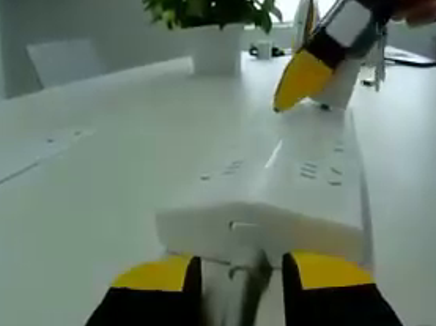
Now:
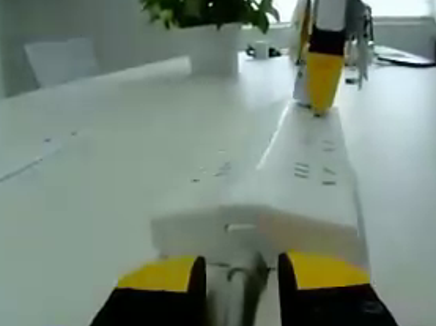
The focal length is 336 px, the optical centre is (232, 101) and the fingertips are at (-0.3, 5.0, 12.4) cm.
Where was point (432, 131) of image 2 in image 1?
out of view
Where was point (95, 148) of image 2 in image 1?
[99, 148]
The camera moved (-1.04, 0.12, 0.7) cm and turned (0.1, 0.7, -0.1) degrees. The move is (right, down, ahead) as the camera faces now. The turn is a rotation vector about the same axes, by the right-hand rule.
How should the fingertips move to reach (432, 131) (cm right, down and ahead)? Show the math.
Match in image 1: out of view, so can't triangulate
Estimated depth ≈ 28.8 cm
Right of the camera ≈ 19.7 cm
Down from the camera ≈ 3.0 cm
From the fingertips = (right, down, depth) - fingertips = (19.7, 3.0, 28.8) - (-0.3, 5.0, 12.4) = (20.0, -2.0, 16.4) cm
Between the fingers? no
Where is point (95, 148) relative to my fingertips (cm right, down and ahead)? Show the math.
Match in image 1: (99, 148)
Lens distortion: too large to triangulate
Estimated depth ≈ 32.8 cm
Right of the camera ≈ -14.4 cm
Down from the camera ≈ 5.0 cm
From the fingertips = (right, down, depth) - fingertips = (-14.4, 5.0, 32.8) - (-0.3, 5.0, 12.4) = (-14.1, 0.0, 20.4) cm
Between the fingers? no
